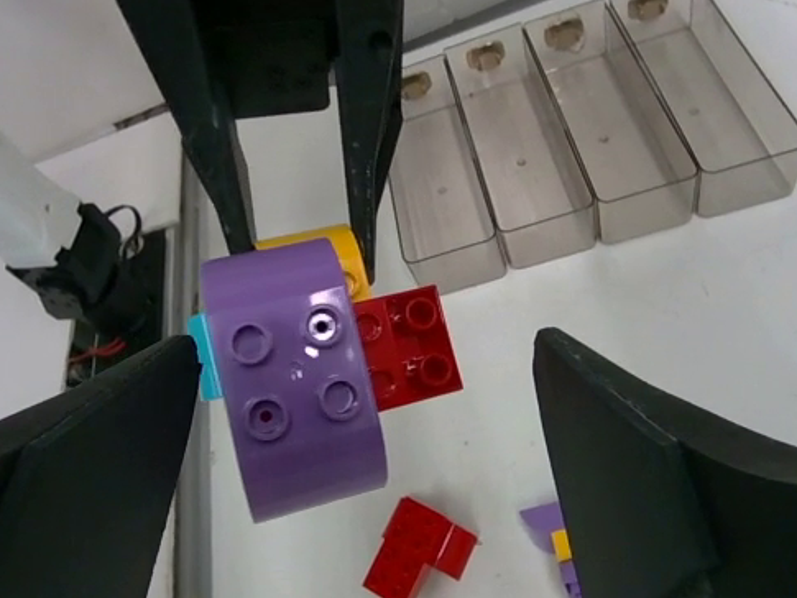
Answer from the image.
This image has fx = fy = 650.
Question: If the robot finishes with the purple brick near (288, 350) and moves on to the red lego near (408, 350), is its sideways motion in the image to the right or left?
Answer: right

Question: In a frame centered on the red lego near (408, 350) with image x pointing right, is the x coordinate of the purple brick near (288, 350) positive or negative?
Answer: negative

